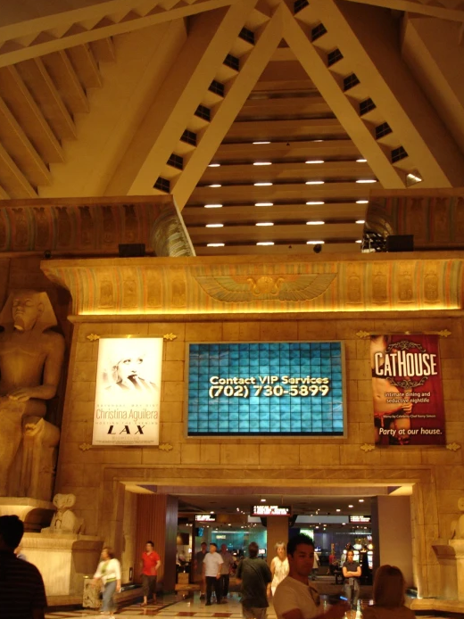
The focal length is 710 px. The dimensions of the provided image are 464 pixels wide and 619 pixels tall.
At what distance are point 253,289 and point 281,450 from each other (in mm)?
2898

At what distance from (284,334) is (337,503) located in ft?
21.8

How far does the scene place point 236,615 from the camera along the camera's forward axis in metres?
10.5

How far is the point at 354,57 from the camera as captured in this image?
19.1m

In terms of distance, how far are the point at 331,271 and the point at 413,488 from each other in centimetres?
392

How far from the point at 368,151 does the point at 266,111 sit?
9.49 m

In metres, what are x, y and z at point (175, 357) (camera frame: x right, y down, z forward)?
(-1.00, 0.85, 12.51)

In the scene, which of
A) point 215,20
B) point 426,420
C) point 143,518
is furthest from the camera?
point 215,20

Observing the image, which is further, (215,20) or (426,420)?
(215,20)

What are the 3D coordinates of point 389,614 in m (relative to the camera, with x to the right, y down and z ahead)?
(0.69, 1.33, 3.08)

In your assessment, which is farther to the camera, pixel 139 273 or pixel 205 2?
pixel 205 2

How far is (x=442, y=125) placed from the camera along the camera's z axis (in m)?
19.2

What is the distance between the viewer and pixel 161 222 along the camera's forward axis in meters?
14.1

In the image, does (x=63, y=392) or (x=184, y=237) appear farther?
(x=184, y=237)

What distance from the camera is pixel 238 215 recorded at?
2969cm

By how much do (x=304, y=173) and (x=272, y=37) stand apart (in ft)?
30.3

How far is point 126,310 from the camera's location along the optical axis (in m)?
13.0

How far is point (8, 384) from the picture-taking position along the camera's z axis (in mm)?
12426

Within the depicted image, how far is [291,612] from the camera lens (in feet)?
10.4

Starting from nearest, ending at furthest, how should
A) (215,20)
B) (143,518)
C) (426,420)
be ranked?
1. (426,420)
2. (143,518)
3. (215,20)

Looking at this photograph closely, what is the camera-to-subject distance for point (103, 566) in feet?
29.6

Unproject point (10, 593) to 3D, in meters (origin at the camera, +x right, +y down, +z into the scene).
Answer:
(-0.94, 1.21, 2.99)

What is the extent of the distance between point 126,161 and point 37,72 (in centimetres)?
506
